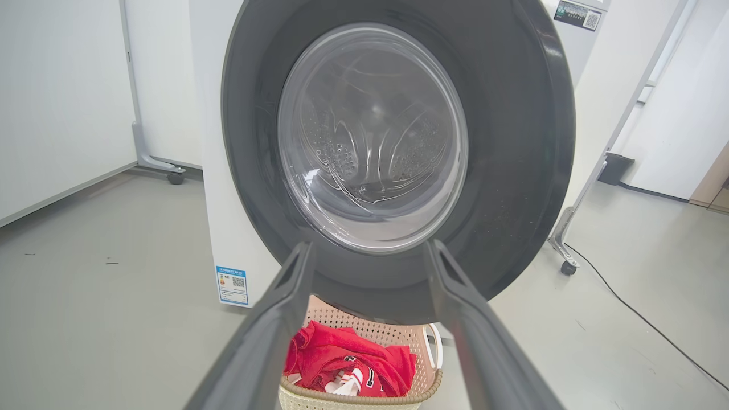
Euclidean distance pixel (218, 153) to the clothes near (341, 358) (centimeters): 41.5
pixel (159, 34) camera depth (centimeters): 87.6
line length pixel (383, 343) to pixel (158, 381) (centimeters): 40.0
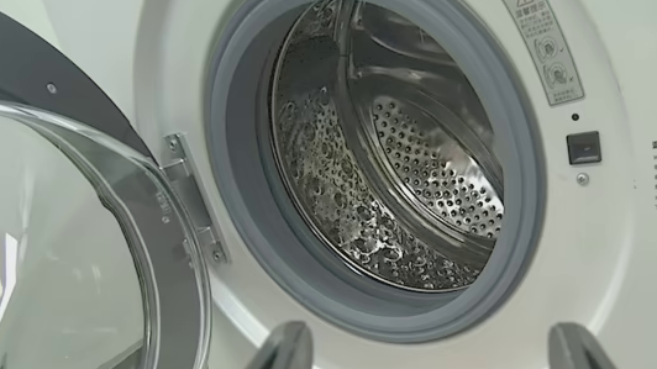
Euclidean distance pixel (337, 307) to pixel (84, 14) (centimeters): 35.3
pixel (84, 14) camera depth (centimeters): 63.2
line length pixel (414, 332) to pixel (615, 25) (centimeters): 29.8
